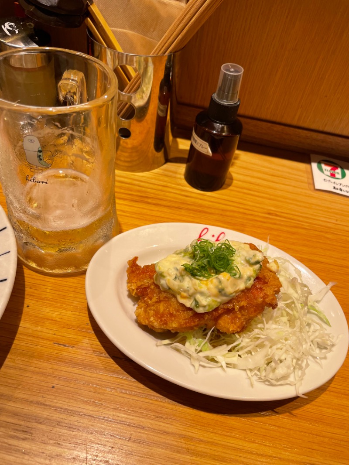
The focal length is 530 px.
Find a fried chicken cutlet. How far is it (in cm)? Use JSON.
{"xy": [187, 317], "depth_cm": 38.7}
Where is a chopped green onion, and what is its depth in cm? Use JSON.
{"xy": [212, 260], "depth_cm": 39.0}
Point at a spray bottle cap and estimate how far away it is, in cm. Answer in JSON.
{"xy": [229, 83], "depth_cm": 48.1}
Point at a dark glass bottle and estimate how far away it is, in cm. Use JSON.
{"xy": [216, 134], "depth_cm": 50.8}
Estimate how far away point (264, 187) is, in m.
0.579
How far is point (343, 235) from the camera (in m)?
0.533
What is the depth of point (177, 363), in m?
0.377
